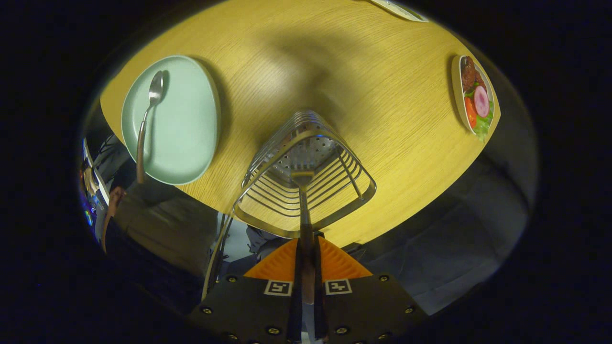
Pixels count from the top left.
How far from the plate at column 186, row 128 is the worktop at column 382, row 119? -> 25 centimeters
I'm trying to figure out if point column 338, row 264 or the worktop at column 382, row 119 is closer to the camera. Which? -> point column 338, row 264
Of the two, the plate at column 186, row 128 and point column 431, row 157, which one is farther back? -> point column 431, row 157
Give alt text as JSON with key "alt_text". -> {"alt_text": "Fisheye view of a gripper and a metal wire rack above a wooden table, with a pale green plate and spoon on the left and a dish of food on the right."}
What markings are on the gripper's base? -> It has two square black-and-white markers.
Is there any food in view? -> Yes, at the right.
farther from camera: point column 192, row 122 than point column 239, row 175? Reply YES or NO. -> NO
